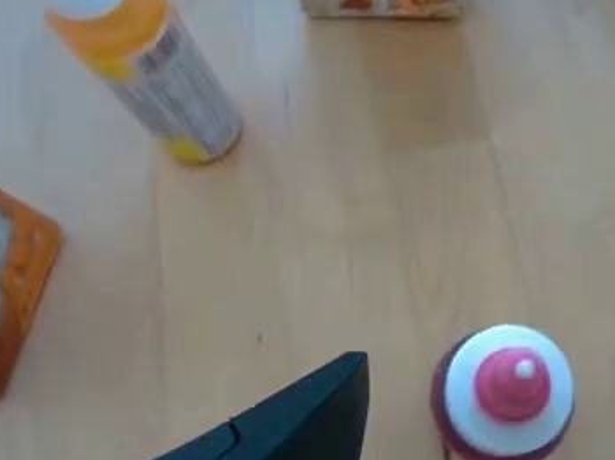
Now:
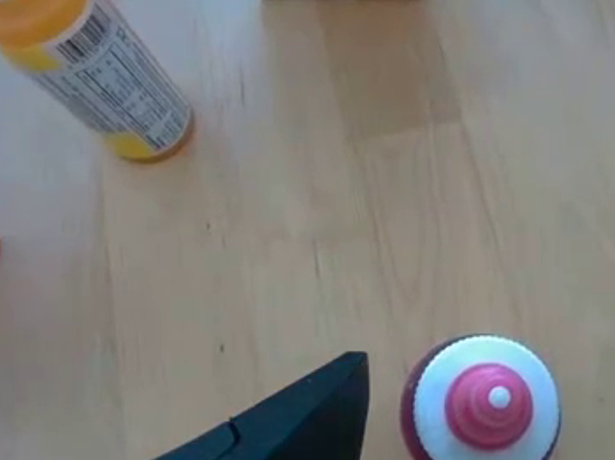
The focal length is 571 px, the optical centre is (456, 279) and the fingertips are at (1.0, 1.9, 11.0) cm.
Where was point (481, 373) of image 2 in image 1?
[509, 353]
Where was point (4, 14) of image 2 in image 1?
[94, 32]
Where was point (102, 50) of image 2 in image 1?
[172, 63]
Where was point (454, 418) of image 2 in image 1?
[482, 392]
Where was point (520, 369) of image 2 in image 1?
[542, 353]
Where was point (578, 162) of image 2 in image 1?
[597, 180]
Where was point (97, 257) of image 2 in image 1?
[152, 251]
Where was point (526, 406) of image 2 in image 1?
[546, 383]
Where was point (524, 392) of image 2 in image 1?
[545, 371]
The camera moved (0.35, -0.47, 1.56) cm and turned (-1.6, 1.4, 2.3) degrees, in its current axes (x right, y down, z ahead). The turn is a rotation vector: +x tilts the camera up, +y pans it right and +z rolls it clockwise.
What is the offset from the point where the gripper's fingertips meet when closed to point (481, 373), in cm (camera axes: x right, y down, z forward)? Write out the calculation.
In image 1: (509, 353)
Lens distortion: small
Without the rotation = (509, 353) rotated by (1.6, -1.4, -2.3) degrees = (497, 335)
Shift in y = 335 - 373 = -38 px
Pixels from centre = 335 - 279 = 56 px
Depth = (focal length * move down - pixels from centre * move ahead) / shift = (571 * (-0.47) - 56 * 1.56) / (-38) = (-268.37 - 87.36) / (-38) = -355.73 / (-38) = 9.4 cm
Right of the camera = (x - centre x) * depth / focal length = (481 - 456) * 9.4 / 571 = 0.4 cm
Down from the camera = (y - centre y) * depth / focal length = (373 - 279) * 9.4 / 571 = 1.5 cm
Offset = (right, down, depth) - fingertips = (0.4, 1.5, 9.4) - (1.0, 1.9, 11.0) = (-0.6, -0.4, -1.6) cm
Between the fingers? yes
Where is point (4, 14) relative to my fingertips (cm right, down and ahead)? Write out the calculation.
In image 1: (94, 32)
Lens distortion: small
Without the rotation = (94, 32) rotated by (1.6, -1.4, -2.3) degrees = (59, 24)
Shift in x = 59 - 4 = 55 px
Pixels from centre = 59 - 456 = -397 px
Depth = (focal length * move right - pixels from centre * move ahead) / shift = (571 * 0.35 - (-397) * 1.56) / 55 = (199.85 - (-619.32)) / 55 = 819.17 / 55 = 14.9 cm
Right of the camera ~ -12.0 cm
Down from the camera ~ -7.0 cm
Offset = (right, down, depth) - fingertips = (-12.0, -7.0, 14.9) - (1.0, 1.9, 11.0) = (-13.0, -8.9, 3.9) cm
Between the fingers? no
